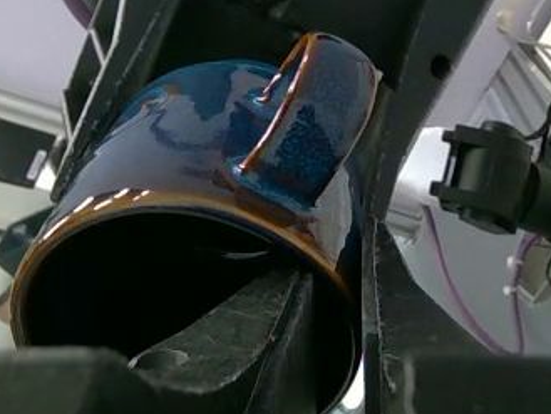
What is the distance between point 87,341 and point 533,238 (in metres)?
0.58

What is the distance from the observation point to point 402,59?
7.67 inches

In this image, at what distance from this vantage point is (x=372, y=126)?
182 millimetres

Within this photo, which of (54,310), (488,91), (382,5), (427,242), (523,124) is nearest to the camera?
(54,310)

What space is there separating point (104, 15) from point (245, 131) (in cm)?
10.5

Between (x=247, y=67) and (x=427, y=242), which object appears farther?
(x=427, y=242)

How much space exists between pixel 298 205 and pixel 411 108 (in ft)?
0.28

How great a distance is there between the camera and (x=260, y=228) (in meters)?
0.11

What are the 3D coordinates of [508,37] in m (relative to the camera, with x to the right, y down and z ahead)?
(0.297, -0.215, 0.793)

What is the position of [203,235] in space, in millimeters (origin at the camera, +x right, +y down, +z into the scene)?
(-17, 7, 166)

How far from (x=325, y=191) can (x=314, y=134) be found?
1.2 centimetres

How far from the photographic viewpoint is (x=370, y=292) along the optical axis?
0.327 feet

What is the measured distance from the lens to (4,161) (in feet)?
3.12

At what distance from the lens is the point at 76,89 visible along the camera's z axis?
22.6 cm

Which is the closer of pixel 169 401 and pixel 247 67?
pixel 169 401

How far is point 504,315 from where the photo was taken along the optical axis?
667 millimetres

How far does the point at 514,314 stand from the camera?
64.5 cm
